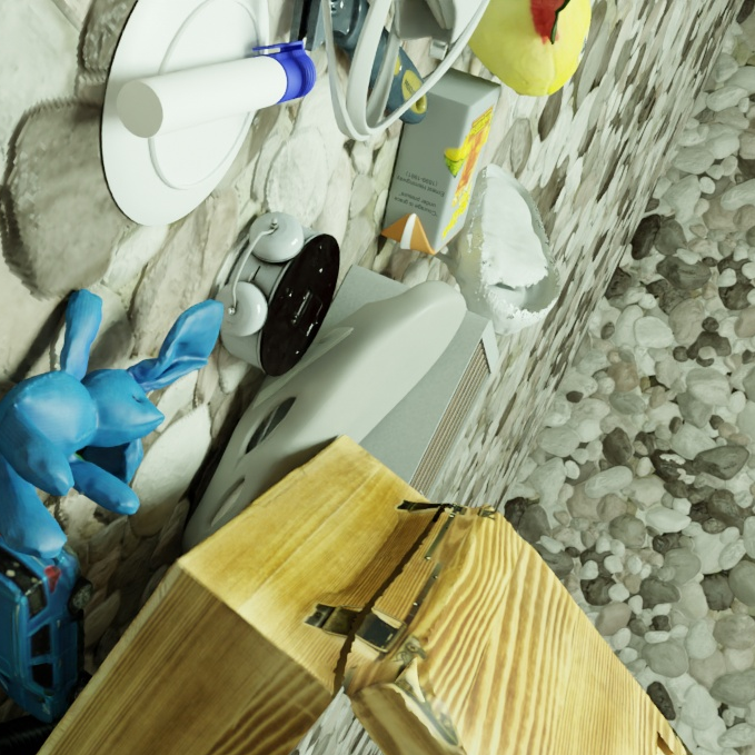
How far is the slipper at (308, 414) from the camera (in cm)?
71.7
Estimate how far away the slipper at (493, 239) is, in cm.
88.9
